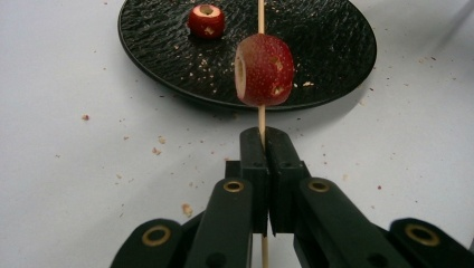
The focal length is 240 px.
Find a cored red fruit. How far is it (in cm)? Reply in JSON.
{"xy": [264, 67], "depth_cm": 7.9}
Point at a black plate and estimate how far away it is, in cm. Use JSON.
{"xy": [323, 28], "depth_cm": 21.9}
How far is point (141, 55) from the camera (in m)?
0.164
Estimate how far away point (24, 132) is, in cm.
14.8
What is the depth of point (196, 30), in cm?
19.5
